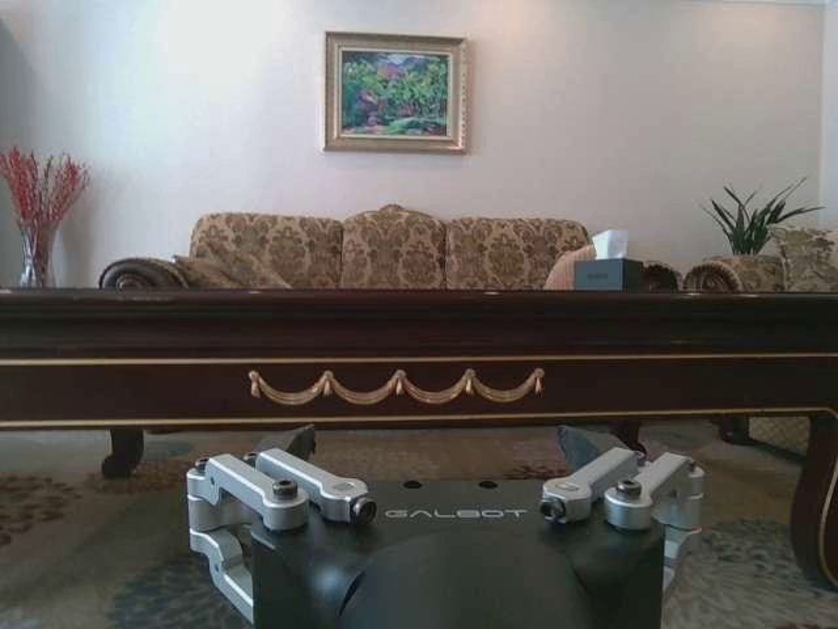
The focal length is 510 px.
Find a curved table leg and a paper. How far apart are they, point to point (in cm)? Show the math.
Curved table leg: pixel (816, 497), depth: about 86.9 cm
Paper: pixel (609, 243), depth: about 119.8 cm
Offset across the image: about 53.4 cm
Depth offset = 119.8 - 86.9 = 32.9 cm
Distance = sqrt(offset across the image^2 + depth offset^2) = sqrt(53.4^2 + 32.9^2) = 62.7 cm
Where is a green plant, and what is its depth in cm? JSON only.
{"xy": [746, 228], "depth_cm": 275.9}
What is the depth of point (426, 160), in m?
2.89
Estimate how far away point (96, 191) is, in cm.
275.6
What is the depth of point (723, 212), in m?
2.81
